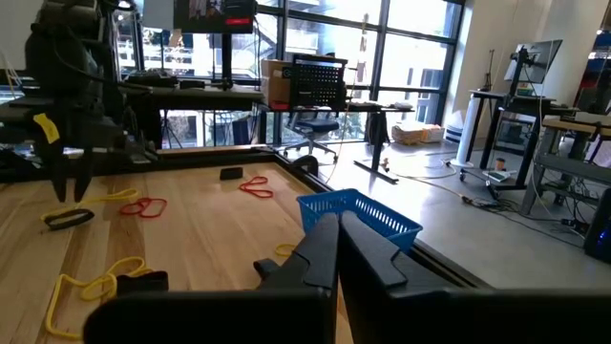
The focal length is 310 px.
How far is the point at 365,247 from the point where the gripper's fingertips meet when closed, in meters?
0.034

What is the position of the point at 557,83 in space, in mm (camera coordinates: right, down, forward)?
(2539, -923, 3165)

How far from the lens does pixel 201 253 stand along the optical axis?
41.0 centimetres

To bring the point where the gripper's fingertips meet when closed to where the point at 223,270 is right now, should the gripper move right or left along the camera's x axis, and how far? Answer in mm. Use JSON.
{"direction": "left", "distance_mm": 118}

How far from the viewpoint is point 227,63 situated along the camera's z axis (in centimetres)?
118.9

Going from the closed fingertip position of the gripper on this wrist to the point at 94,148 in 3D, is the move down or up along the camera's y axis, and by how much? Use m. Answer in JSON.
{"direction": "up", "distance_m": 0.053}

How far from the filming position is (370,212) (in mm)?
480

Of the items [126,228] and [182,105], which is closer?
[126,228]

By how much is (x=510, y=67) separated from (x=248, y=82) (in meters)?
2.498

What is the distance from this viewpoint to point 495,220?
2491 millimetres

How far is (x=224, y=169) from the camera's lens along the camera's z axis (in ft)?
2.256

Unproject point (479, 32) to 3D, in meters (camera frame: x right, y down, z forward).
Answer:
(2.277, -1.905, 4.149)

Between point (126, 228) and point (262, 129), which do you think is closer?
point (126, 228)

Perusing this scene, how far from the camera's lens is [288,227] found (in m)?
0.494

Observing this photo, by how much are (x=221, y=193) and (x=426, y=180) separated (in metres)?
2.993

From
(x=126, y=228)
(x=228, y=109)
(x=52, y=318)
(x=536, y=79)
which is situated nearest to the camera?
(x=52, y=318)

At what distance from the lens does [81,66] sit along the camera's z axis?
36.6 centimetres

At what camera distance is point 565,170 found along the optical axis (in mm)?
2232

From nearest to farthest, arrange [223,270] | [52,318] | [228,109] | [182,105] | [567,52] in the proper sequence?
[52,318] → [223,270] → [182,105] → [228,109] → [567,52]

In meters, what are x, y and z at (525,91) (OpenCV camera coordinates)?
(1.880, -0.716, 2.691)

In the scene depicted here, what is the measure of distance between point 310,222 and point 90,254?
0.287 metres

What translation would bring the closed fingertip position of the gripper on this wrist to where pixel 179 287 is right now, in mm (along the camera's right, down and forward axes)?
(-159, 110, 236)

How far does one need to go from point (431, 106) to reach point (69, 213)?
4.799m

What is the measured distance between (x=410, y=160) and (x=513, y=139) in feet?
4.263

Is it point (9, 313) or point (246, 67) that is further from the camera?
point (246, 67)

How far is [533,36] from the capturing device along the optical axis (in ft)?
14.041

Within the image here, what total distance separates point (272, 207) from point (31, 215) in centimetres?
36.7
